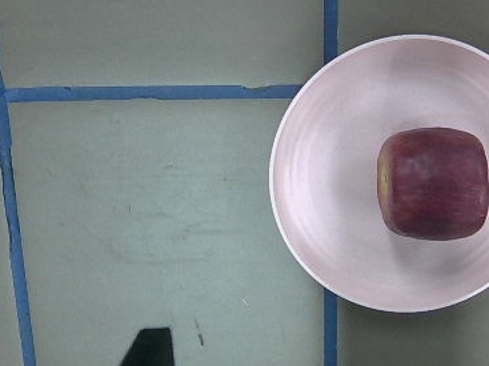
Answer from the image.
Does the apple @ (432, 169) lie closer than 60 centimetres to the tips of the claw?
yes
